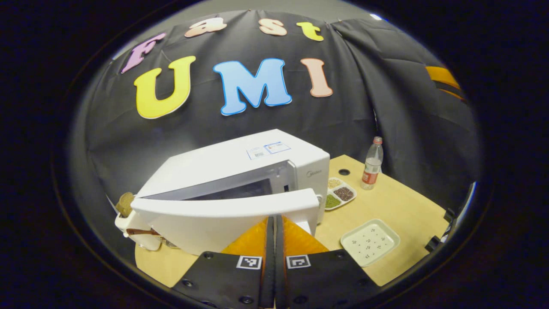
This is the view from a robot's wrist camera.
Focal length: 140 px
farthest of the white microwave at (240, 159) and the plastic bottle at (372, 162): plastic bottle
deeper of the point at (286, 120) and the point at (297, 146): point at (286, 120)
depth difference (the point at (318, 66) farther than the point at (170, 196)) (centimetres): 40.8
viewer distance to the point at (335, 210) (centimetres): 40.9
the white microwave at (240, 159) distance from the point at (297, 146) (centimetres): 13.2
